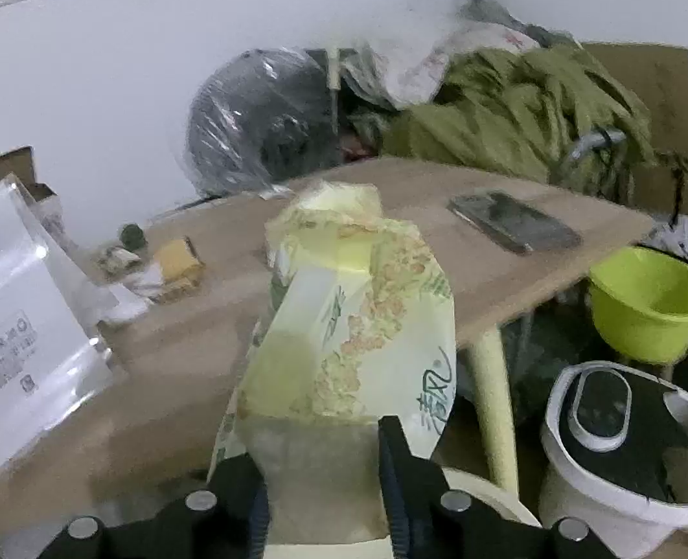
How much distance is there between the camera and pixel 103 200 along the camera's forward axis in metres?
0.806

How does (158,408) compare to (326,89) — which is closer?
(158,408)

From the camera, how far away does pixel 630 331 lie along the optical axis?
2.423 ft

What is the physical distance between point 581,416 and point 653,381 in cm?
24.5

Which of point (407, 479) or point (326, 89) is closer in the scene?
point (407, 479)

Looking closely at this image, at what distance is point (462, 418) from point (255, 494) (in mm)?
1119

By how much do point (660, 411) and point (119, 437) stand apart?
0.840 meters

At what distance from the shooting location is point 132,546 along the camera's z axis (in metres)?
0.056

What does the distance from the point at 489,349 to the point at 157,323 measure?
334 millimetres

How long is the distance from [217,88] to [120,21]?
1.052 feet

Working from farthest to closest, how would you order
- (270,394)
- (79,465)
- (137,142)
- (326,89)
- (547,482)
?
(326,89), (137,142), (547,482), (79,465), (270,394)

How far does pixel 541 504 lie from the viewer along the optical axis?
659mm

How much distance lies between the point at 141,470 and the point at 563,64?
1.069 m

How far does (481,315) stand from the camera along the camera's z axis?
0.834 ft

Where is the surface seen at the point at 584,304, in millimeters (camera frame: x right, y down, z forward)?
(878, 68, 1254)

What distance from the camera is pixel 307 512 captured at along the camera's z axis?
9.1cm

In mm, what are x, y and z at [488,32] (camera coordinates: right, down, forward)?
(417, -719, 923)

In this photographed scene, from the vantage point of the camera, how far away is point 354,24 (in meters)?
1.149

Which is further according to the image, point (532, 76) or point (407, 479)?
point (532, 76)

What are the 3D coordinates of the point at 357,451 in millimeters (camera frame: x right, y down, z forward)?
(4, 44, 95)

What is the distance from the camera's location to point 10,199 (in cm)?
13.0

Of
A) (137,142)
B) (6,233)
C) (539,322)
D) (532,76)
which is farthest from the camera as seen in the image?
(539,322)

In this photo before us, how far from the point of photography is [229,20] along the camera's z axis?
87.2 cm
